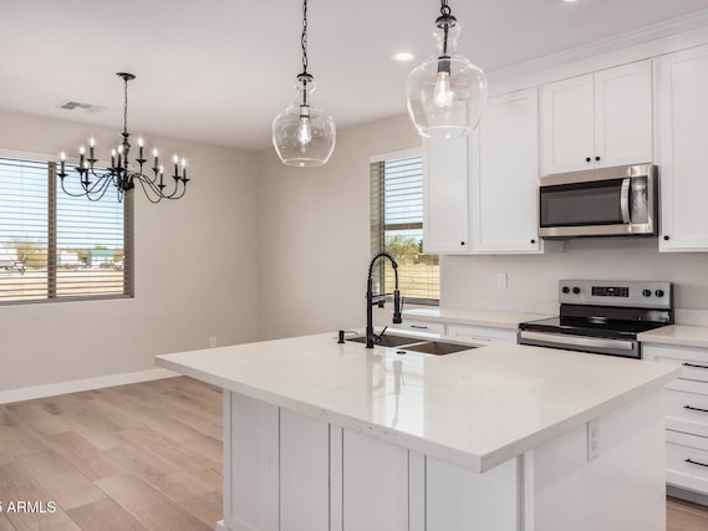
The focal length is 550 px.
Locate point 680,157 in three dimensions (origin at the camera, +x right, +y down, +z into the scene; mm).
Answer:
(1740, -578, 2878)

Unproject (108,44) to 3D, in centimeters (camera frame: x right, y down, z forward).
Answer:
(-143, -129, 322)

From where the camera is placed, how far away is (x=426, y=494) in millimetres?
1610

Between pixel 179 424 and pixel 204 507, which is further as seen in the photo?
pixel 179 424

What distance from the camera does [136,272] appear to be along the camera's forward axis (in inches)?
215

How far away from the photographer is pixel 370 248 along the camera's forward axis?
506cm

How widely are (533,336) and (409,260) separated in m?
1.80

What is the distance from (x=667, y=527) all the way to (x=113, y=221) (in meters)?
5.06

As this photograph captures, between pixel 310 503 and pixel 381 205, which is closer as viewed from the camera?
pixel 310 503

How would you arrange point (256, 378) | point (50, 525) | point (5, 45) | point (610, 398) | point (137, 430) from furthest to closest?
point (137, 430)
point (5, 45)
point (50, 525)
point (256, 378)
point (610, 398)

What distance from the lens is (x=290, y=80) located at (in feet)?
12.6

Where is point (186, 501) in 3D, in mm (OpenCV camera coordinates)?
(-859, 1210, 2817)

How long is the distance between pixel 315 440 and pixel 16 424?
326 centimetres

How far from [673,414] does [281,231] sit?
430 centimetres

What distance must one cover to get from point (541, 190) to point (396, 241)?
1.72 meters

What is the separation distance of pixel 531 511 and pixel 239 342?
5200 millimetres

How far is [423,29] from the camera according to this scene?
2.98 m

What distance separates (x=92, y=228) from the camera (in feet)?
17.3

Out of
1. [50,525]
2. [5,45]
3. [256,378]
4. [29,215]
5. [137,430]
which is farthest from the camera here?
[29,215]

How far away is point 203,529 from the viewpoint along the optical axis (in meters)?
2.54

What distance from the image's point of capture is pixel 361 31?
9.91ft

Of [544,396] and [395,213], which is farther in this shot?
[395,213]

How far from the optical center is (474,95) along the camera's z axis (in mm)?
1668
